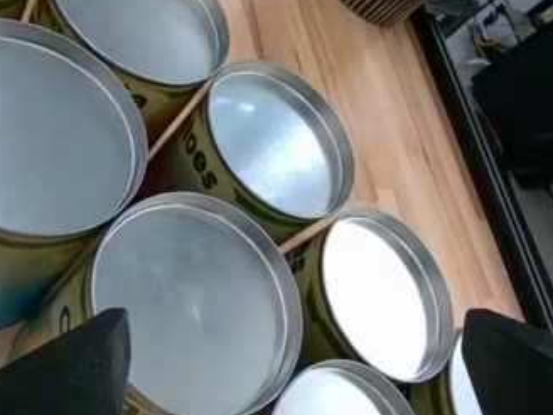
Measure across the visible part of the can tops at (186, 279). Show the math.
Actual span ≈ 6.9 cm
Opposite edges: (147, 199), (251, 412)
Span in the image = √((251 − 147)² + (412 − 199)²) = 237 px
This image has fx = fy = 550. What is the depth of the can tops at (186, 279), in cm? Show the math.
Distance = focal length × actual span ÷ span in the image = 550 × 6.9 ÷ 237 = 16.0 cm
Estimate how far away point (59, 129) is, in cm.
15.9
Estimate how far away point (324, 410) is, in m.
0.166
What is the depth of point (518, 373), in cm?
8.9
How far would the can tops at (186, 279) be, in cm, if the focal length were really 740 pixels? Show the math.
Distance = focal length × actual span ÷ span in the image = 740 × 6.9 ÷ 237 = 21.5 cm
